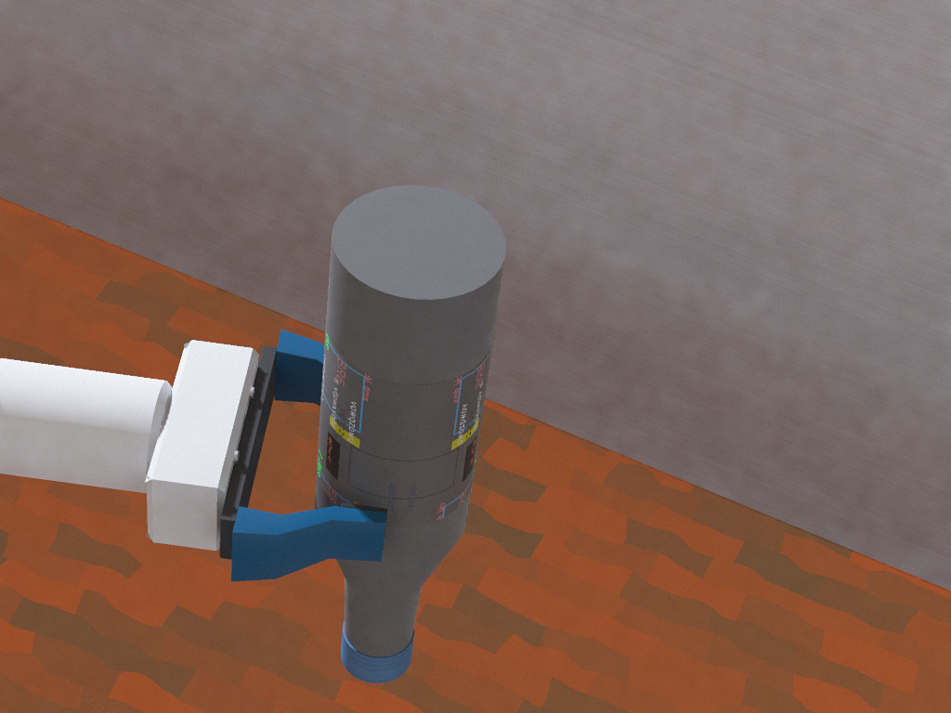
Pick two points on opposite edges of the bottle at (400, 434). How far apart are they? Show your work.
Physical size ≈ 5.9 cm
Opposite edges: (319, 429), (479, 439)
Size in the image = √((479 - 319)² + (439 - 429)²) = 160 px
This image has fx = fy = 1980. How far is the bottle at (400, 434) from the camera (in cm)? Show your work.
Distance = focal length × physical size / size in the image = 1980 × 5.9 / 160 = 73.0 cm
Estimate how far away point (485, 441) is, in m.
1.08
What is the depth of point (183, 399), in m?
0.75
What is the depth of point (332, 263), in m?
0.68
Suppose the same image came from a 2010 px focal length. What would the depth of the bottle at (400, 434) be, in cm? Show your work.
Distance = focal length × physical size / size in the image = 2010 × 5.9 / 160 = 74.1 cm
